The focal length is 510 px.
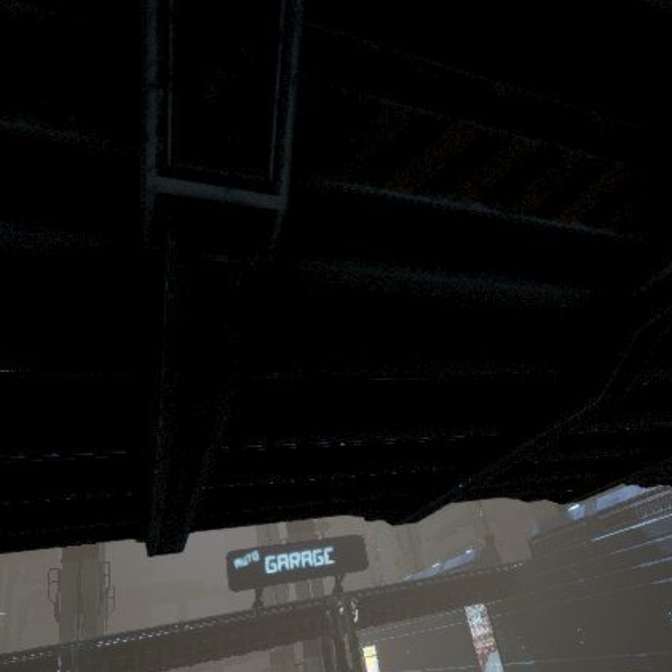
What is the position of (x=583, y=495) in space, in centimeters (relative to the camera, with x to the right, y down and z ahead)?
(167, 109, 320)

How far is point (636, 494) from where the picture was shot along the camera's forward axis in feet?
83.8

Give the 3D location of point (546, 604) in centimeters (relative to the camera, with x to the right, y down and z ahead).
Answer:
(1364, 1743, 3008)

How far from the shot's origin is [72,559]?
3411cm

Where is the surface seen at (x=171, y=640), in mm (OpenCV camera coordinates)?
(-8228, 15570, 24609)

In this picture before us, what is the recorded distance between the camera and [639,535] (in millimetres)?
24475

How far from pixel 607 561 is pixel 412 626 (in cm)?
2520

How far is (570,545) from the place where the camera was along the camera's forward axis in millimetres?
29034

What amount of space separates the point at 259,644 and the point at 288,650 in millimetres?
21354

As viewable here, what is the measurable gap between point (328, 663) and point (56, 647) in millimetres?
14559

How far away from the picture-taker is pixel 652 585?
23.5m

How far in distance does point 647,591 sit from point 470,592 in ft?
35.3

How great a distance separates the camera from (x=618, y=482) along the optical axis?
3042 mm

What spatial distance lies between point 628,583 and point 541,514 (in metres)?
20.9

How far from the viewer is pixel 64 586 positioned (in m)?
33.1

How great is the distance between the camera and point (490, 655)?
114 feet

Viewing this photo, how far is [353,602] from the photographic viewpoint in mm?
28680
